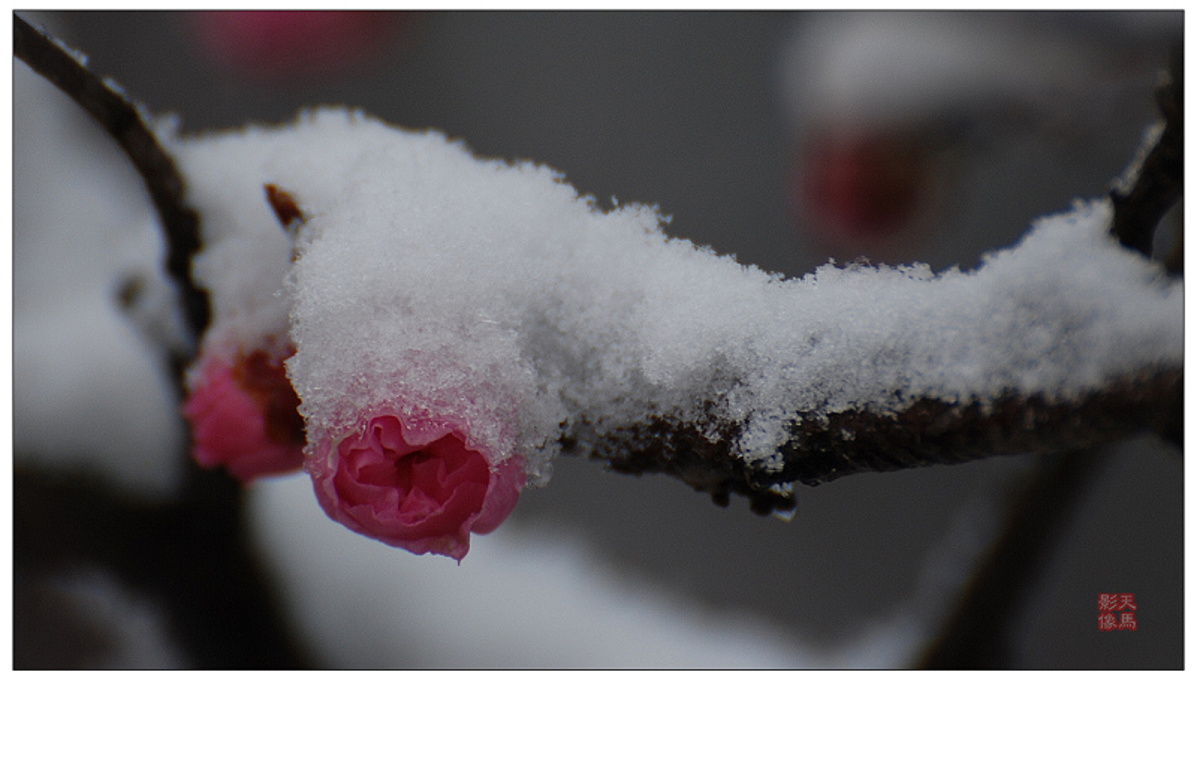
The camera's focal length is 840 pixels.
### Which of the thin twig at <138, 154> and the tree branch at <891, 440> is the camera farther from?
thin twig

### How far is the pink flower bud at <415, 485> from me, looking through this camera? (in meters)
0.067

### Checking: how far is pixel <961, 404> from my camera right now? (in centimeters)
6.4

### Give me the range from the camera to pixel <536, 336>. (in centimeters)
7.7

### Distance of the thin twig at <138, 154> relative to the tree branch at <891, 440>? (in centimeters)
8.0

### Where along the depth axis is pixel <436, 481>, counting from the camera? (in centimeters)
6.8

